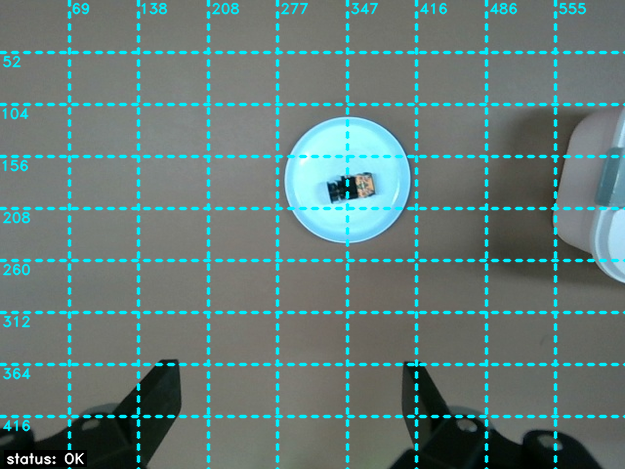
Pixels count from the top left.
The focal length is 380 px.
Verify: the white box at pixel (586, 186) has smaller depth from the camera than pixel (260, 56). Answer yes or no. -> yes
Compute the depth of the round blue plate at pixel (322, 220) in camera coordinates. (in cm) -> ~58.6 cm
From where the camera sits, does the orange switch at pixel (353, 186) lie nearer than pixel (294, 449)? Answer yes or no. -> yes
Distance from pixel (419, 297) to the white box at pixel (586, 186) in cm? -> ~27.4 cm
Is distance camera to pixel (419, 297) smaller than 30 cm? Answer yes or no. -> no
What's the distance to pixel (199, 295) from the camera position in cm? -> ~62.8 cm
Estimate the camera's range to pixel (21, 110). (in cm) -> ~58.5 cm
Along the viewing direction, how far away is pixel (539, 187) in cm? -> ~56.8 cm
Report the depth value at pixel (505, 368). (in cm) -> ~62.6 cm
